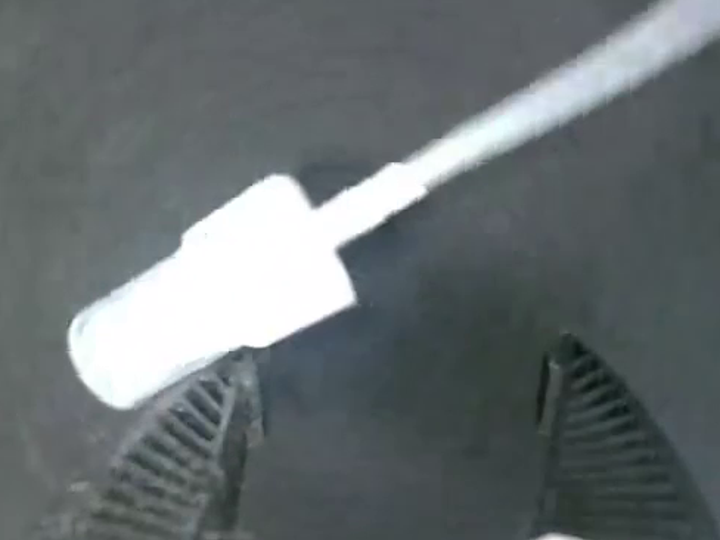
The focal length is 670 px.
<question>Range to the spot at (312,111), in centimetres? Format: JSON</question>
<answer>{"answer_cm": 10.7}</answer>
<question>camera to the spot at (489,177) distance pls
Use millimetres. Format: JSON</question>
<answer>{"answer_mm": 115}</answer>
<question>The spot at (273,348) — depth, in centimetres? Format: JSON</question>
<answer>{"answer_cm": 12.1}</answer>
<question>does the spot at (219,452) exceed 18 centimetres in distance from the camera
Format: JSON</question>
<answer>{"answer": false}</answer>
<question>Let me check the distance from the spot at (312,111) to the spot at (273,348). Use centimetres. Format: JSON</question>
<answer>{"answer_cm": 4.3}</answer>
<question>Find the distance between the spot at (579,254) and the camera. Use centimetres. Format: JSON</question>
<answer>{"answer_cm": 12.3}</answer>
